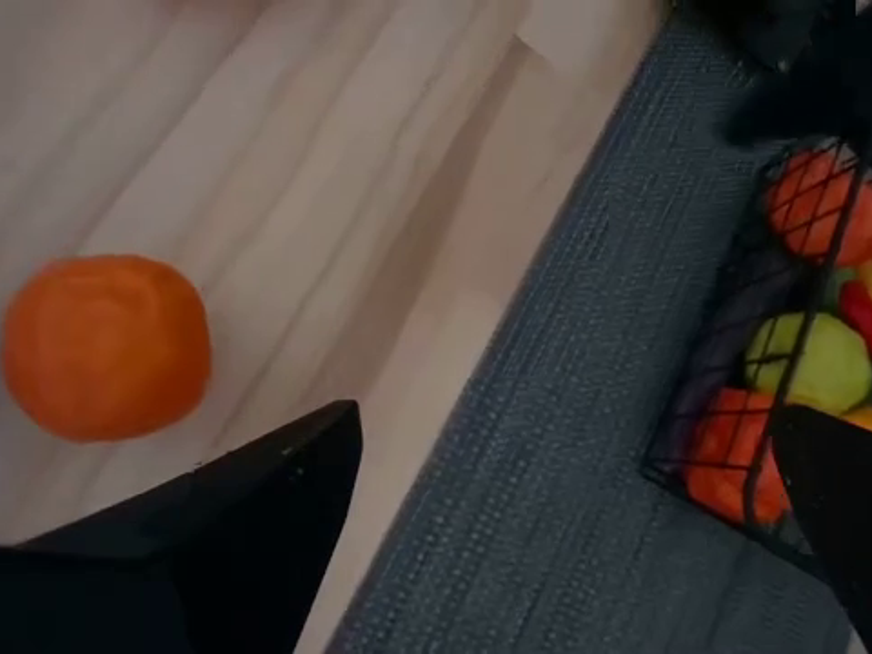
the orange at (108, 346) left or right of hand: Left
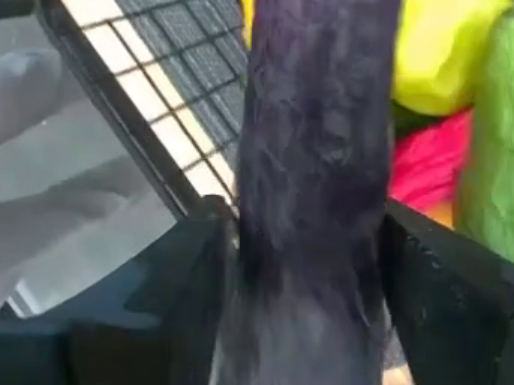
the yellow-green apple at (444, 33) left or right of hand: Right
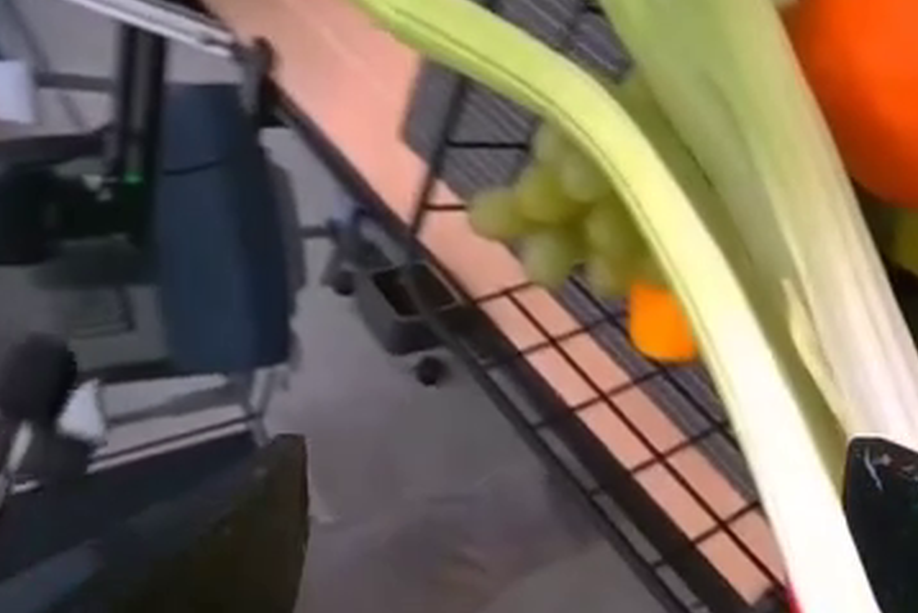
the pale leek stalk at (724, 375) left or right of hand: Right
